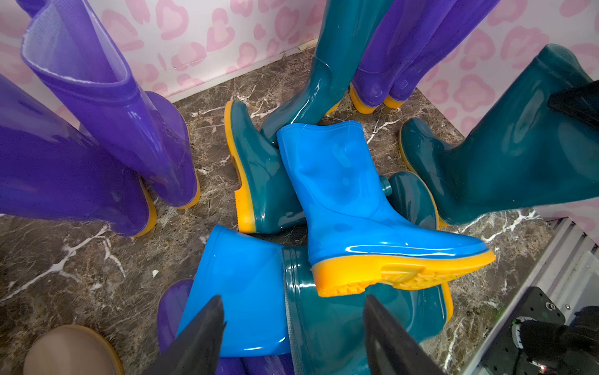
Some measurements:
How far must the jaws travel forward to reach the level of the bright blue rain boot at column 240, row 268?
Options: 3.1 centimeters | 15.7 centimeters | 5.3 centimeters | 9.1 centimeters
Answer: 15.7 centimeters
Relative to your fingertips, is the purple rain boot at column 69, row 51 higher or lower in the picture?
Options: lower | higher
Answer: higher
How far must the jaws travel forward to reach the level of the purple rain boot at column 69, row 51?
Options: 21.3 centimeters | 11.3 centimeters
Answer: 11.3 centimeters
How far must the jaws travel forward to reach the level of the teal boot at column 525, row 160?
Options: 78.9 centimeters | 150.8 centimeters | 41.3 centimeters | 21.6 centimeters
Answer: 21.6 centimeters
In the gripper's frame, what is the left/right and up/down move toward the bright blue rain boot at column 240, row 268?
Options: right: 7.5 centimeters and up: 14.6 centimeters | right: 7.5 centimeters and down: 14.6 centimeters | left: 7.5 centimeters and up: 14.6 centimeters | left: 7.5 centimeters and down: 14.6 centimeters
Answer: left: 7.5 centimeters and down: 14.6 centimeters
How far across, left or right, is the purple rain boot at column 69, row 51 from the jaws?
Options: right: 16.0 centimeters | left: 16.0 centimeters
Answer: left: 16.0 centimeters
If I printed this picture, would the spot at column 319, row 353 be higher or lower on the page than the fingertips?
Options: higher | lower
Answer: lower
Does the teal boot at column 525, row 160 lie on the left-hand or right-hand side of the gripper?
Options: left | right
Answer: right
